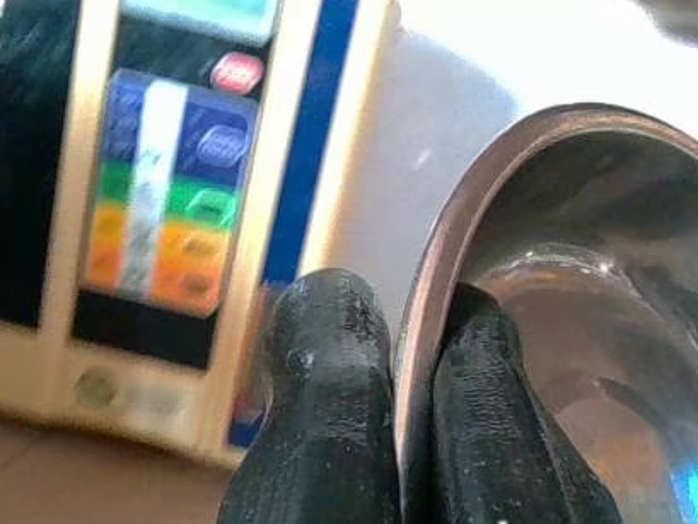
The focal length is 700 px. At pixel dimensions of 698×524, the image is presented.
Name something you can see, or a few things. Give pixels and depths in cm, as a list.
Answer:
- bowl (649, 432): 17.9 cm

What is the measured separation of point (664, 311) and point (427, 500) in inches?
5.75

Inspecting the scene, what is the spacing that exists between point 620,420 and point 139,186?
24.5cm

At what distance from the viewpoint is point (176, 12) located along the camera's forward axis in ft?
1.04

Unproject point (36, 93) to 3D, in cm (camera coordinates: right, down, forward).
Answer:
(-14.8, -8.0, 32.8)

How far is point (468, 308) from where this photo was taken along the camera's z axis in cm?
9.3

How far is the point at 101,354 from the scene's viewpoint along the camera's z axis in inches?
13.63

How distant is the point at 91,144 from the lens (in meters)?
0.33

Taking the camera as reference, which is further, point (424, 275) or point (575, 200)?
point (575, 200)

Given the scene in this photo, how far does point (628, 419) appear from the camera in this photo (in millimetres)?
176

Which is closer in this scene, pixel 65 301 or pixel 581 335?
pixel 581 335

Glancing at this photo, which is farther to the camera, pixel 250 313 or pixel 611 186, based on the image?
pixel 250 313

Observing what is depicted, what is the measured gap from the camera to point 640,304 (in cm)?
18.9

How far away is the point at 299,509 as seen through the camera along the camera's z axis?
59mm

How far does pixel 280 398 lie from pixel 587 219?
118 mm

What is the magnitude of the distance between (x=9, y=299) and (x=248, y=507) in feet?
1.06

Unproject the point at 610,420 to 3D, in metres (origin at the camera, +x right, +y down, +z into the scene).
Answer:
(0.065, 0.040, 0.171)

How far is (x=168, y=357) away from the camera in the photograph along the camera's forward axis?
13.62 inches
